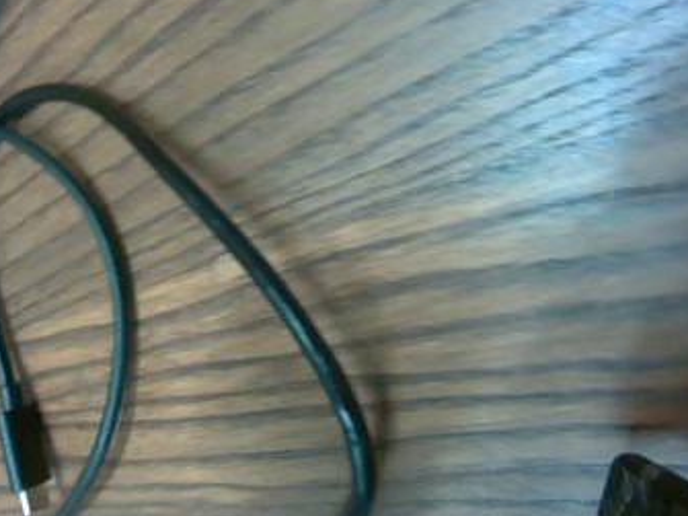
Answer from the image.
Depth reading at the spot at pixel [461, 35]? Reply in plain English.
11.6 cm or so.
Of the spot at pixel [479, 484] and the spot at pixel [13, 457], is the latter farther from the camera? (yes/no)
Yes.
Which is at less depth: the spot at pixel [639, 288] or the spot at pixel [319, 356]? Reply in plain English.
Looks like the spot at pixel [639, 288].
Given the spot at pixel [95, 502] and the spot at pixel [678, 192], return the one farther from the camera. Reply in plain English.
The farther one is the spot at pixel [95, 502].
Please compute the straight-line distance between the spot at pixel [678, 192] and the spot at pixel [95, 502]. Reply in plain English.
Close to 16.3 cm.
Can you measure the spot at pixel [461, 35] to the spot at pixel [479, 484]? Reply in plain English.
About 8.2 cm apart.
